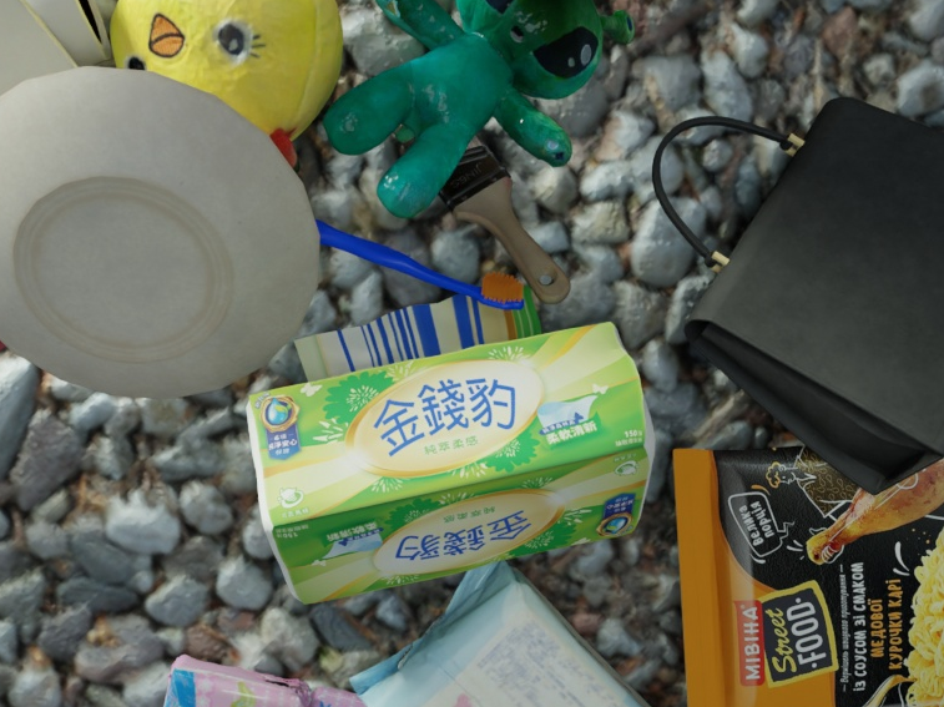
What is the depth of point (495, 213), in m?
0.60
